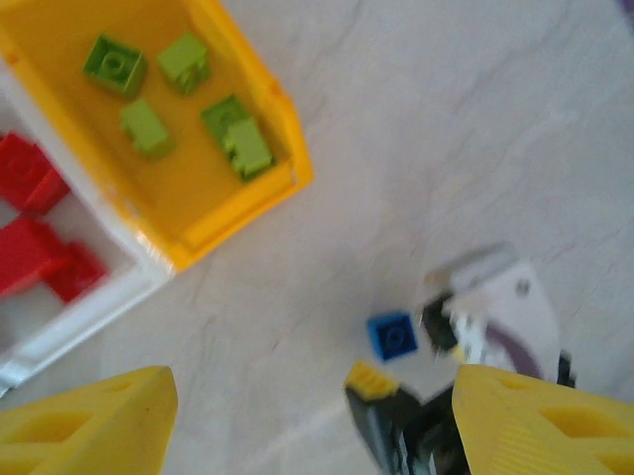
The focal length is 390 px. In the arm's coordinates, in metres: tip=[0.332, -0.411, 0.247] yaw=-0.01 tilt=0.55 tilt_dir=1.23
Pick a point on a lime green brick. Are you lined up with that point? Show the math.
Lime green brick: pixel (151, 138)
Spot straight below the gripper: (257, 300)
Error right in the image ~ -0.074 m
Error up in the image ~ 0.115 m
Image right, in the arm's axes = (cos(yaw), sin(yaw)) = (cos(-0.01), sin(-0.01)) = (1.000, -0.010)
Image up, in the arm's axes = (-sin(yaw), cos(yaw)) = (0.010, 1.000)
Move = error right * image right + error up * image up = -0.074 * (1.000, -0.010) + 0.115 * (0.010, 1.000) = (-0.073, 0.116) m
New position = tip + move = (0.332, -0.411) + (-0.073, 0.116) = (0.259, -0.295) m
Length of the move = sqrt((-0.073)**2 + 0.116**2) = 0.137 m
Lined up (within 0.02 m)? 0.137 >= 0.02, so no
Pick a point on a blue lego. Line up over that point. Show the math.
Blue lego: pixel (392, 336)
Spot straight below the gripper: (257, 300)
Error right in the image ~ 0.106 m
Error up in the image ~ -0.030 m
Image right, in the arm's axes = (cos(yaw), sin(yaw)) = (cos(-0.01), sin(-0.01)) = (1.000, -0.010)
Image up, in the arm's axes = (-sin(yaw), cos(yaw)) = (0.010, 1.000)
Move = error right * image right + error up * image up = 0.106 * (1.000, -0.010) + (-0.030) * (0.010, 1.000) = (0.106, -0.031) m
New position = tip + move = (0.332, -0.411) + (0.106, -0.031) = (0.438, -0.442) m
Length of the move = sqrt(0.106**2 + (-0.031)**2) = 0.110 m
Lined up before the move (within 0.02 m)? 0.110 >= 0.02, so no
